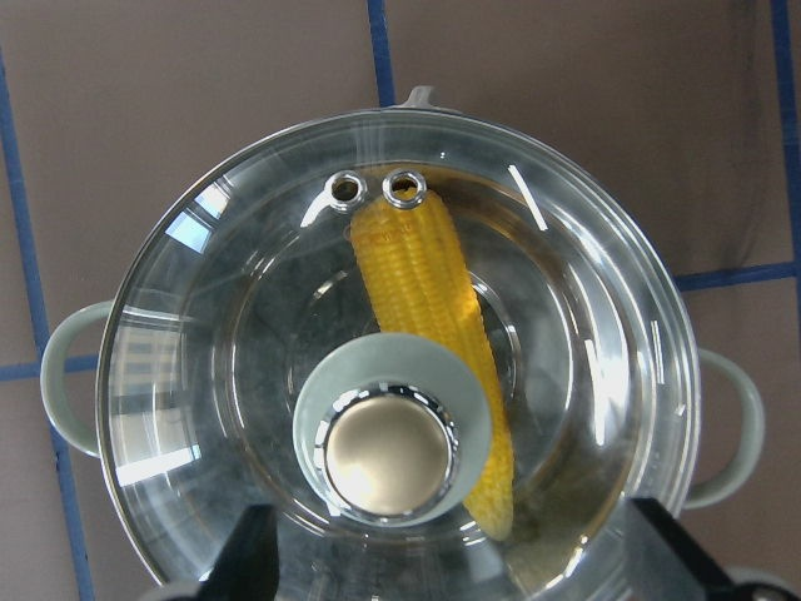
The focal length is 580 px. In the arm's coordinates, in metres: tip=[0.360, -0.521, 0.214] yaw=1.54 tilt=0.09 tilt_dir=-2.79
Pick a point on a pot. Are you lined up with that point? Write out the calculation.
Pot: at (254, 381)
Spot straight below the gripper: (444, 487)
Error right in the image ~ -0.097 m
Error up in the image ~ 0.016 m
Image right, in the arm's axes = (cos(yaw), sin(yaw)) = (cos(1.54), sin(1.54)) = (0.031, 1.000)
Image up, in the arm's axes = (-sin(yaw), cos(yaw)) = (-1.000, 0.031)
Move = error right * image right + error up * image up = -0.097 * (0.031, 1.000) + 0.016 * (-1.000, 0.031) = (-0.019, -0.097) m
New position = tip + move = (0.360, -0.521) + (-0.019, -0.097) = (0.341, -0.618) m
Distance to move = sqrt((-0.019)**2 + (-0.097)**2) = 0.099 m
Lined up (within 0.02 m)? 0.099 >= 0.02, so no
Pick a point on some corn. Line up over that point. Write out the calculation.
Corn: at (409, 257)
Spot straight below the gripper: (444, 487)
Error right in the image ~ -0.012 m
Error up in the image ~ 0.079 m
Image right, in the arm's axes = (cos(yaw), sin(yaw)) = (cos(1.54), sin(1.54)) = (0.031, 1.000)
Image up, in the arm's axes = (-sin(yaw), cos(yaw)) = (-1.000, 0.031)
Move = error right * image right + error up * image up = -0.012 * (0.031, 1.000) + 0.079 * (-1.000, 0.031) = (-0.079, -0.010) m
New position = tip + move = (0.360, -0.521) + (-0.079, -0.010) = (0.281, -0.531) m
Distance to move = sqrt((-0.079)**2 + (-0.010)**2) = 0.080 m
Lined up already (within 0.02 m)? 0.080 >= 0.02, so no
